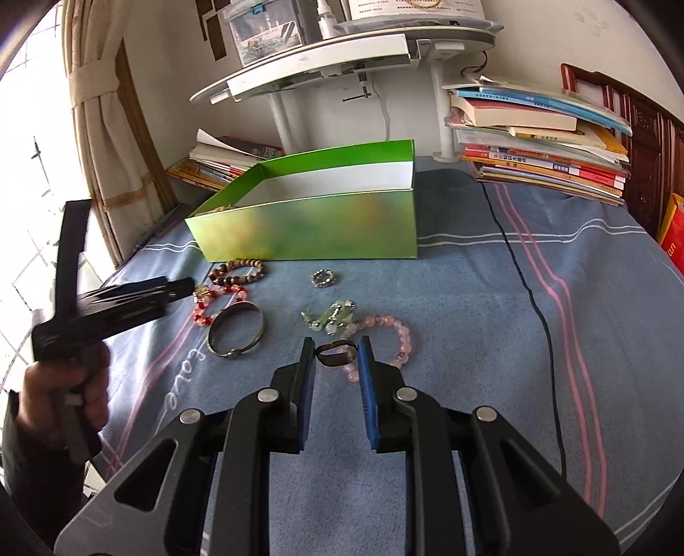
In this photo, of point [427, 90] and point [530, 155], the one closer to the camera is point [530, 155].
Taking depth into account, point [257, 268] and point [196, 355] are 126 millimetres apart.
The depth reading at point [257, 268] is 300 millimetres.
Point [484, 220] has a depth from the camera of 276 millimetres.
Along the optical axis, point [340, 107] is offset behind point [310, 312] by 288 millimetres.
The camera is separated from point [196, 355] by 212 millimetres.
